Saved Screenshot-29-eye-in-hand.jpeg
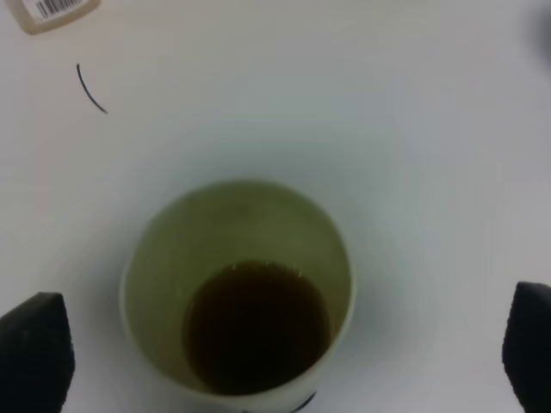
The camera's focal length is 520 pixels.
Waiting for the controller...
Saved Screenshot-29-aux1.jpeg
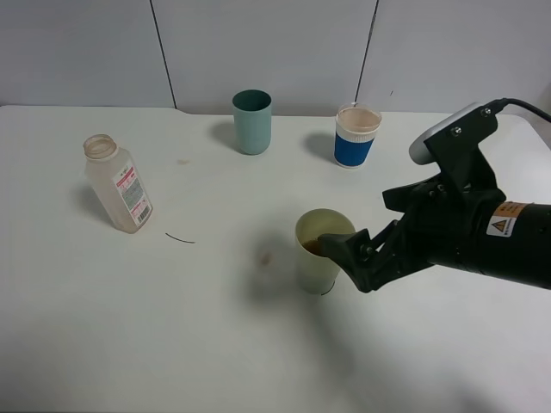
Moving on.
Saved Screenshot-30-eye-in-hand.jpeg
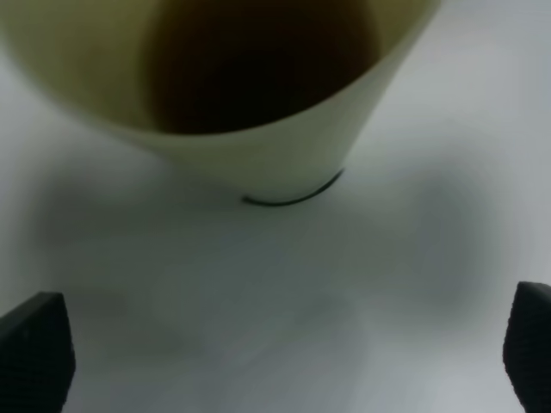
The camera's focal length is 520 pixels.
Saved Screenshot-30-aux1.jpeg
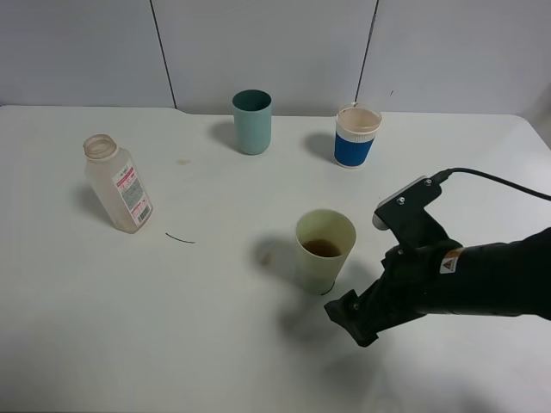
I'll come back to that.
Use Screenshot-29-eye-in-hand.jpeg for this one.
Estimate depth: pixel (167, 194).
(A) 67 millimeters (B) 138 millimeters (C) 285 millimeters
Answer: C
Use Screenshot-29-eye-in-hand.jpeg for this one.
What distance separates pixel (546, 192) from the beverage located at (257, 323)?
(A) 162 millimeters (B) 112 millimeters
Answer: A
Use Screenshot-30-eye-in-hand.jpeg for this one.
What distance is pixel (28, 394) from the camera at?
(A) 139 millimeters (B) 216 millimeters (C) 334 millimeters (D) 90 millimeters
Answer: D
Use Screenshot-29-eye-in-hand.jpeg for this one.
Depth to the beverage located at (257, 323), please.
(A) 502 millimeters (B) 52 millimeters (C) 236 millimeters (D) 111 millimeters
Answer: C
